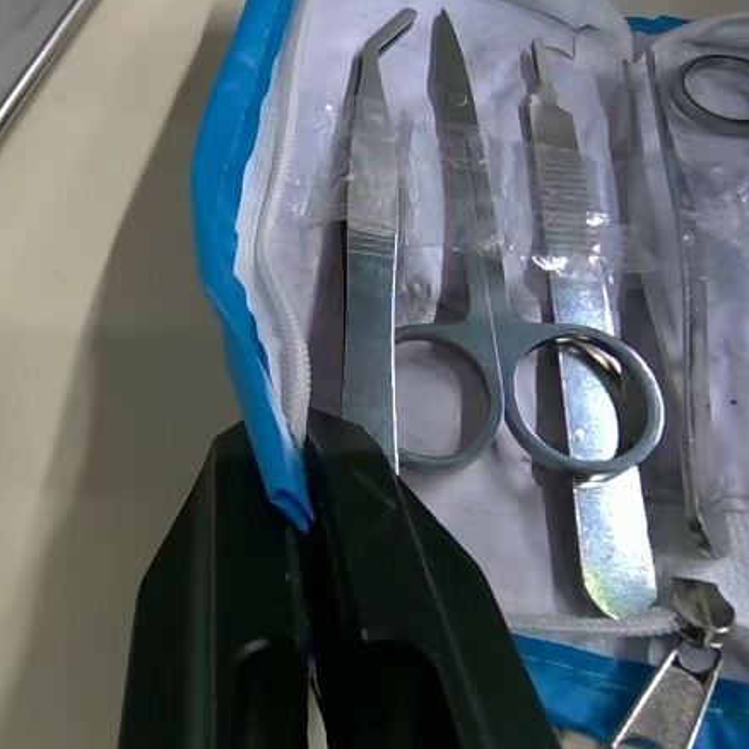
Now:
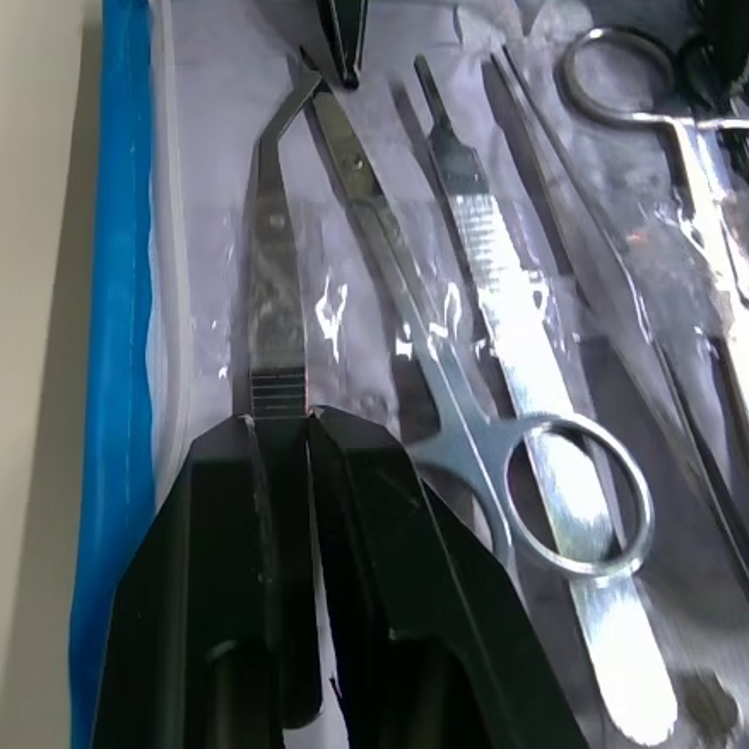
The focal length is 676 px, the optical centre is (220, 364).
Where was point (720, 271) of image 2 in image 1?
out of view
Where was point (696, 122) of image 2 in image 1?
out of view
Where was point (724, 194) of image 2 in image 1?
out of view
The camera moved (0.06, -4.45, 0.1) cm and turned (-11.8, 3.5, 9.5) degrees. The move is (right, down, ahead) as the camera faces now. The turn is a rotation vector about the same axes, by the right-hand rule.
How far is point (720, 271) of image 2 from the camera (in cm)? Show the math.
Same point in image 1: out of view, so can't triangulate
Depth by eye ~ 12.2 cm
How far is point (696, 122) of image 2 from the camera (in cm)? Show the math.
Same point in image 1: out of view, so can't triangulate
Depth by eye ~ 13.3 cm
